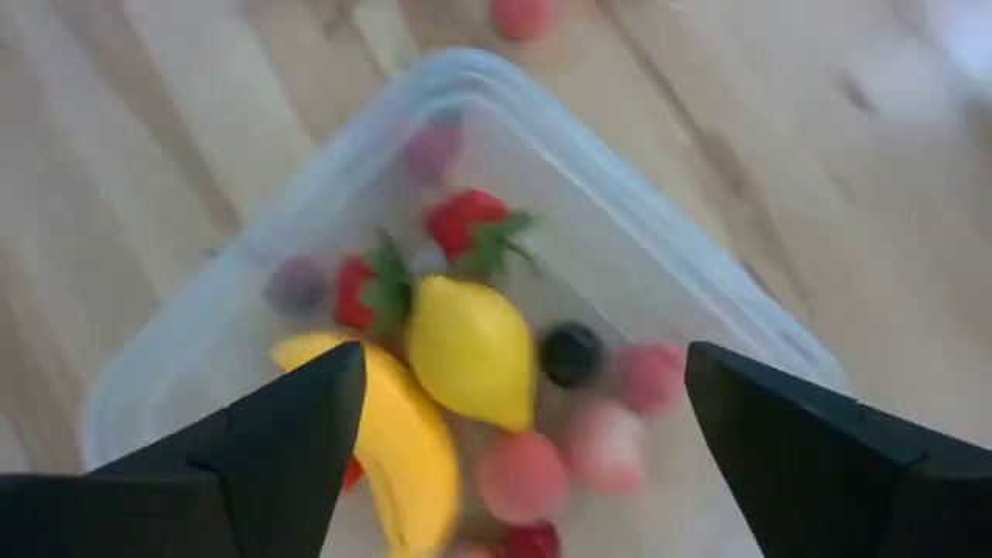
> Which is further off, the tupperware located at x=202, y=354 or the bright yellow lemon located at x=471, y=352?
the tupperware
> From this photo, how wide is the bright yellow lemon located at x=471, y=352?
roughly 4.7 cm
> Estimate the distance between the camera and the yellow-orange banana located at x=385, y=439.
roughly 16.8 cm
